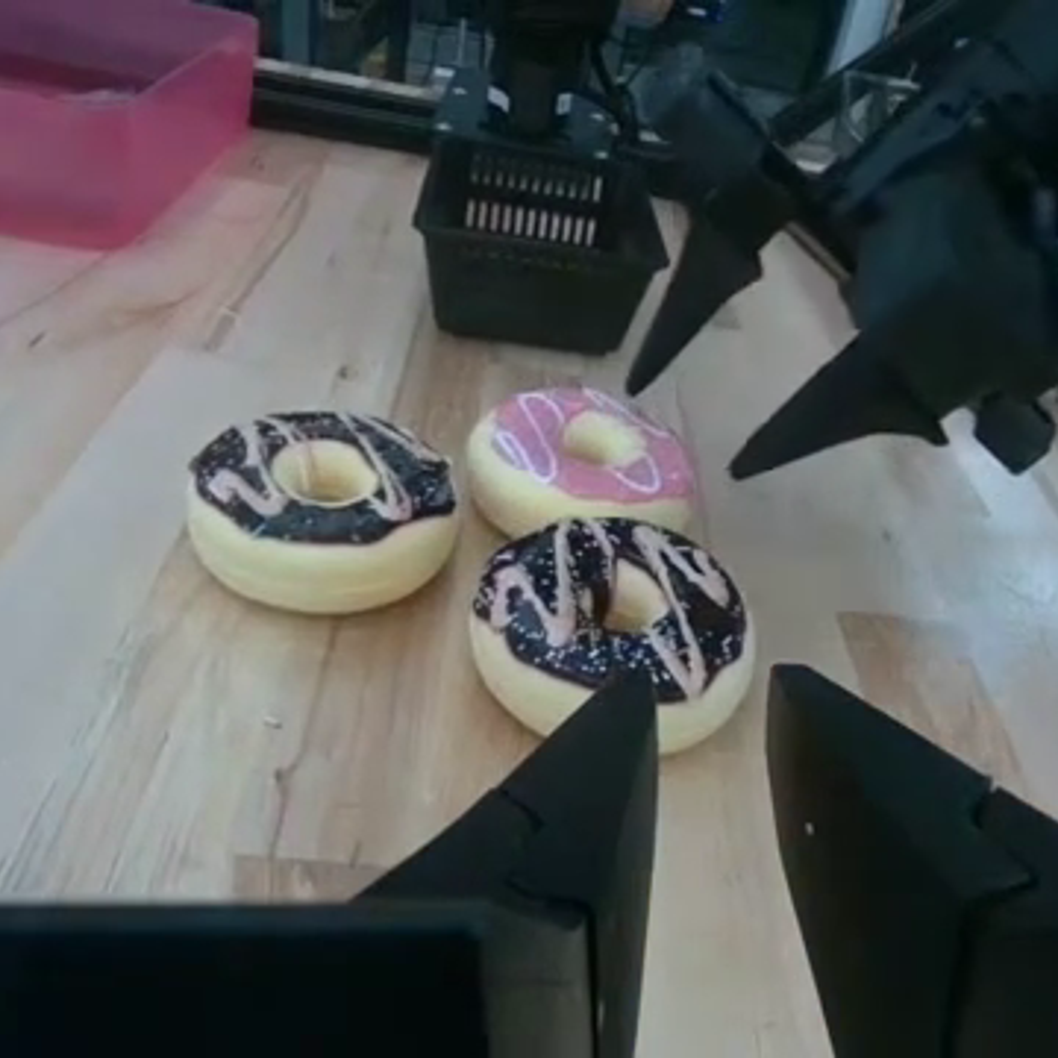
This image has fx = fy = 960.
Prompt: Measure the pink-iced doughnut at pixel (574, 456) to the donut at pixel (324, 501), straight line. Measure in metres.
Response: About 0.088 metres.

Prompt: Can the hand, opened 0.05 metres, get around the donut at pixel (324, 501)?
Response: No.

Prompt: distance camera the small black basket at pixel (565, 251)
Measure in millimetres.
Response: About 413 millimetres.

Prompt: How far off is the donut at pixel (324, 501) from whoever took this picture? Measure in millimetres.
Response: About 295 millimetres.

